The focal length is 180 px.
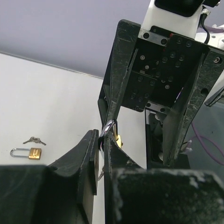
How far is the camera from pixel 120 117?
0.636 m

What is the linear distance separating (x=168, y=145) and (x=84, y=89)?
0.544 m

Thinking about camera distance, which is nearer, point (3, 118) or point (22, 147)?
point (22, 147)

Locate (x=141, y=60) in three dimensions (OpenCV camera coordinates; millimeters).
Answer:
(32, -57, 201)

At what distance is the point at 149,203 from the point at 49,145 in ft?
1.658

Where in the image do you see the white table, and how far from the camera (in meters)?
(12, 103), 0.564 meters

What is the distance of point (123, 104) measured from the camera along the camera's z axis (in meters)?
0.232

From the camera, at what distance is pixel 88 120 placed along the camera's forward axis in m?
0.591

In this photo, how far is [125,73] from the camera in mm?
181

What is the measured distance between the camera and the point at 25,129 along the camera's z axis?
20.16 inches

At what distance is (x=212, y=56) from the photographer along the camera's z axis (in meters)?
0.175

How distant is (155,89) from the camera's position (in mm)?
217

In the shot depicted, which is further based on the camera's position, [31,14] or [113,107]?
[31,14]

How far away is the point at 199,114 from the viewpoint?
0.757 m

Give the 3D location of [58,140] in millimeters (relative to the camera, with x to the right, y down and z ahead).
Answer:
(-153, 80, 515)

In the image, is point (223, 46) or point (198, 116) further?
point (198, 116)

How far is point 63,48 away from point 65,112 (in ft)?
0.993

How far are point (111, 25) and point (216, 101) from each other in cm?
54.2
